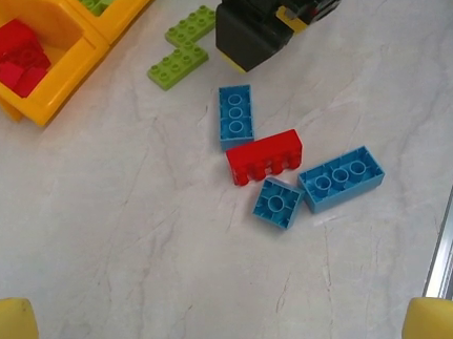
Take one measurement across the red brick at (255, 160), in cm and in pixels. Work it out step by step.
Physical size ≈ 6.4 cm
Edge pixels: (229, 168), (301, 146)
Size in pixels = √((301 - 229)² + (168 - 146)²) = 75 px
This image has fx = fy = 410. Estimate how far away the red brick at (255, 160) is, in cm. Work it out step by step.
Distance = focal length × physical size / size in pixels = 410 × 6.4 / 75 = 35.0 cm
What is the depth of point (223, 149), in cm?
38.2
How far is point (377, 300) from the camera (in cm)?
30.6
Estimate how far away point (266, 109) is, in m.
0.412
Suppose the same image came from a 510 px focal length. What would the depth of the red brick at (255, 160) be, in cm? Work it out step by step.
Distance = focal length × physical size / size in pixels = 510 × 6.4 / 75 = 43.5 cm
